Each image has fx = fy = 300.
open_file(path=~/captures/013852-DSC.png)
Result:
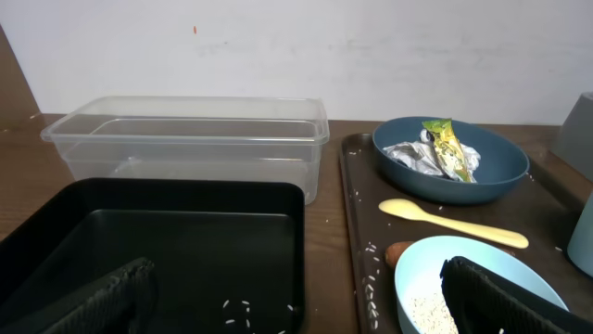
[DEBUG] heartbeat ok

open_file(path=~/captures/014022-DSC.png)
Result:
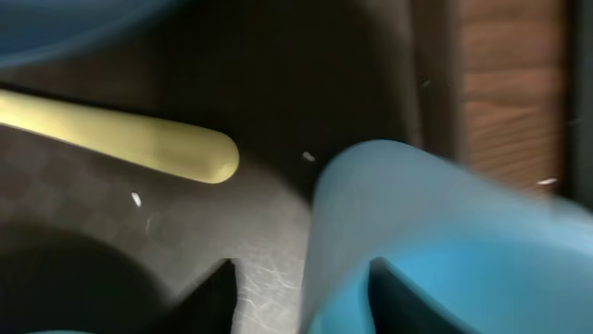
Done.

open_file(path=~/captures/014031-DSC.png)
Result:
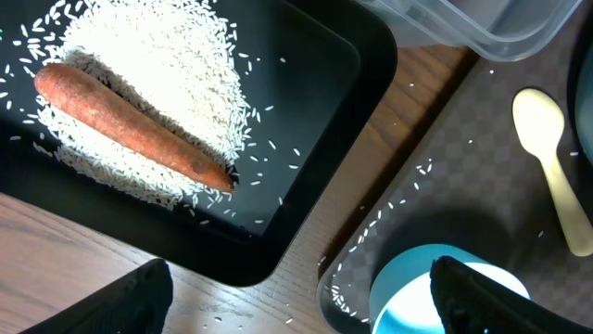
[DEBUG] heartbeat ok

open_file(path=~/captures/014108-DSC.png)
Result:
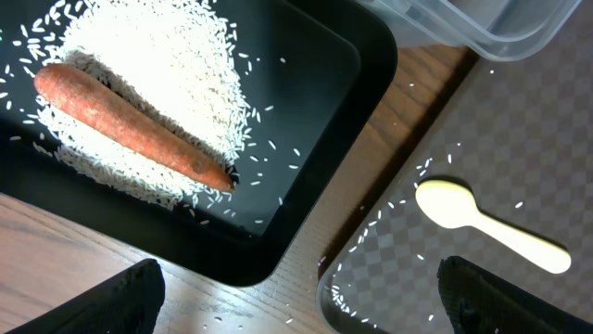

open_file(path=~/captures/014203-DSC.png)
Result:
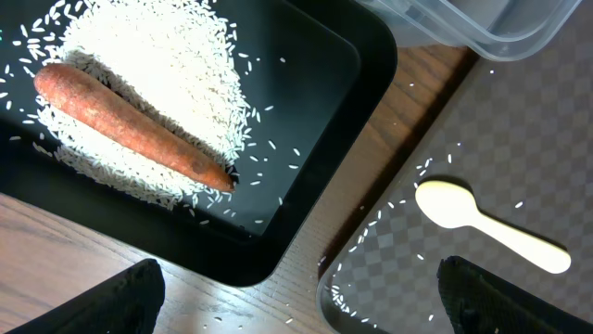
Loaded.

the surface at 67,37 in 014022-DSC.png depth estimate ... 0.11 m.
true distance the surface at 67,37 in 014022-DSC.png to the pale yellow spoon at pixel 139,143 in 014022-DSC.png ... 0.05 m.
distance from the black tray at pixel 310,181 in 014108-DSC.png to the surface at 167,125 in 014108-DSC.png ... 0.10 m.
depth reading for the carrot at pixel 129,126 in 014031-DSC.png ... 0.18 m.
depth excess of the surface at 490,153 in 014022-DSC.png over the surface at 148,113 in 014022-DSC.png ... 0.04 m.
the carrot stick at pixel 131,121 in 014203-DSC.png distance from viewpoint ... 0.18 m.
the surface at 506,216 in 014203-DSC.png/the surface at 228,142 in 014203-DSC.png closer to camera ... The surface at 228,142 in 014203-DSC.png.
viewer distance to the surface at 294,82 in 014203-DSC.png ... 0.20 m.
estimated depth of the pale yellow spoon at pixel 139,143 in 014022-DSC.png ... 0.12 m.
